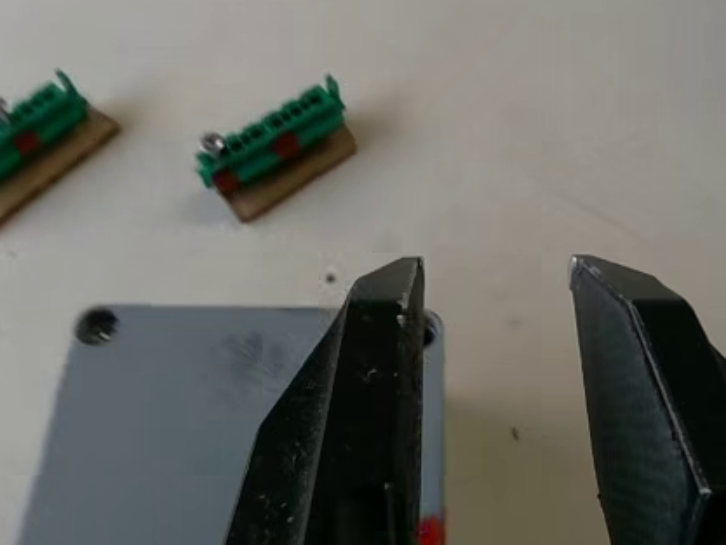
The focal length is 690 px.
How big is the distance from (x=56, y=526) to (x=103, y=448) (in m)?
0.014

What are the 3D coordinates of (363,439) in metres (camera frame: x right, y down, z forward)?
(0.000, 0.015, 0.064)

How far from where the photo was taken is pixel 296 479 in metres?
0.064

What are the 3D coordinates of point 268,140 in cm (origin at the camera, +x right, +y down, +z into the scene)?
(-2.7, -3.9, 20.3)

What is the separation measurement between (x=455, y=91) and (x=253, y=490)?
186 millimetres

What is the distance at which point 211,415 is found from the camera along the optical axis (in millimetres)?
129

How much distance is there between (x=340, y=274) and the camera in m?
0.202

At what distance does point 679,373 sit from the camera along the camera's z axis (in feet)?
0.217

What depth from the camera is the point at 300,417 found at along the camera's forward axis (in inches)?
2.76

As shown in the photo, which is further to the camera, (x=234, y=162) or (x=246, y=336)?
(x=234, y=162)

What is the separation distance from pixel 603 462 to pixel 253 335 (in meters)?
0.071

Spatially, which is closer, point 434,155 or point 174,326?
point 174,326

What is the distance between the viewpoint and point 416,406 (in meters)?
0.075

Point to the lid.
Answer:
(202, 450)

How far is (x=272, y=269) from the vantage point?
0.671 feet

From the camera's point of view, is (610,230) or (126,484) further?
(610,230)

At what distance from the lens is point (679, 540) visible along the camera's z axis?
61mm

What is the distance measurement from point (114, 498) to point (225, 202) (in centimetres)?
10.9
